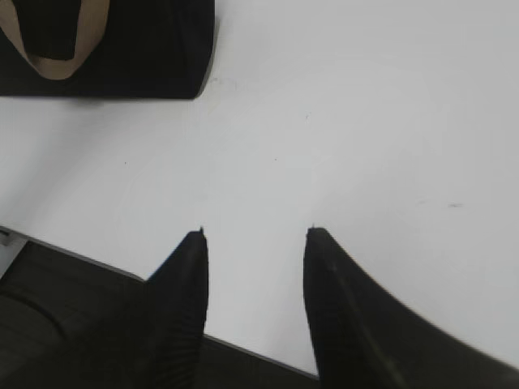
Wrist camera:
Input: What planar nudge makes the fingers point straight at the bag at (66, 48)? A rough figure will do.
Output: 181mm to the left, 28mm up.
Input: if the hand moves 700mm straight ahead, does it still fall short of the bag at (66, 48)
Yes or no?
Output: No.
